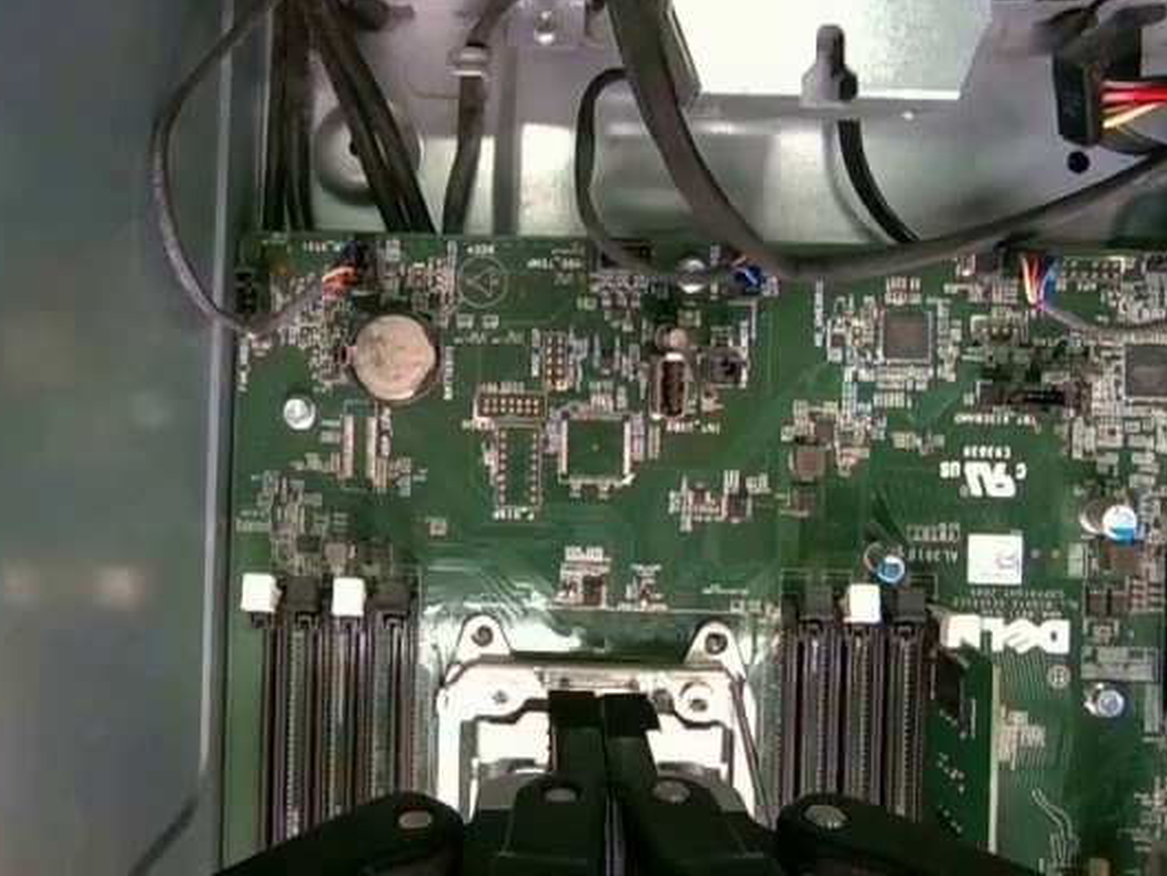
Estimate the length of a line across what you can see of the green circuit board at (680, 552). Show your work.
Actual size ≈ 22.6 cm
Endpoints: (230, 547), (1165, 559)
Apparent size = √((1165 − 230)² + (559 − 547)²) = 935 px
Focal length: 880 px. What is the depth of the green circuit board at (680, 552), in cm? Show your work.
Distance from the camera = focal length × actual size / apparent size = 880 × 22.6 / 935 = 21.3 cm
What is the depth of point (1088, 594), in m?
0.21
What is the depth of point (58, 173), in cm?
14.2
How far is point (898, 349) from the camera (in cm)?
20.9
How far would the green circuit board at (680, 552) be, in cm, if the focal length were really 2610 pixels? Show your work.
Distance from the camera = focal length × actual size / apparent size = 2610 × 22.6 / 935 = 63.1 cm
